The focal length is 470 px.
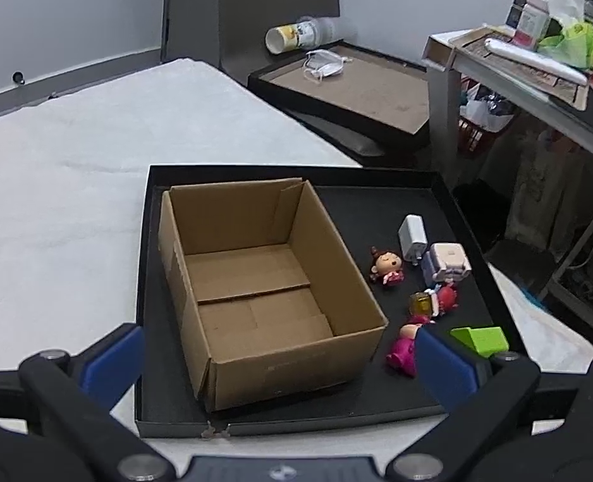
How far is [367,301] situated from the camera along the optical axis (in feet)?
1.290

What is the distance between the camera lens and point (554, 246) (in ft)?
2.703

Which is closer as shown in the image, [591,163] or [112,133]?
[112,133]

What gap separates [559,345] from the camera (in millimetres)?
493

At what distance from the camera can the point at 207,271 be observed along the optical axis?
0.484 metres

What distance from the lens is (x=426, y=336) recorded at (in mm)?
129

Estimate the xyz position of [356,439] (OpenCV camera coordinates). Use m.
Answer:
(0.054, 0.177, 0.392)

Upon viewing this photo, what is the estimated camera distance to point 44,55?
1423 millimetres

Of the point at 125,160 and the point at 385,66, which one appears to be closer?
the point at 125,160

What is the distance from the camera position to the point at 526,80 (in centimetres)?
50.6

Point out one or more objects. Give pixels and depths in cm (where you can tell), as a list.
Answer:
- open cardboard box (268, 295): 47.7 cm
- green block (480, 339)
- black tray (350, 403): 41.8 cm

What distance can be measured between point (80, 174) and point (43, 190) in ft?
0.186

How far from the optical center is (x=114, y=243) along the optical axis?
50.6 centimetres

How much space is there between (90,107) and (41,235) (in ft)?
0.980

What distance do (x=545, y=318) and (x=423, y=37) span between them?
763 millimetres

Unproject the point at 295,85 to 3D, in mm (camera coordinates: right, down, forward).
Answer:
(-1, -313, 914)

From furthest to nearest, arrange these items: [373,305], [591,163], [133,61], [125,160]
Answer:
[133,61]
[591,163]
[125,160]
[373,305]
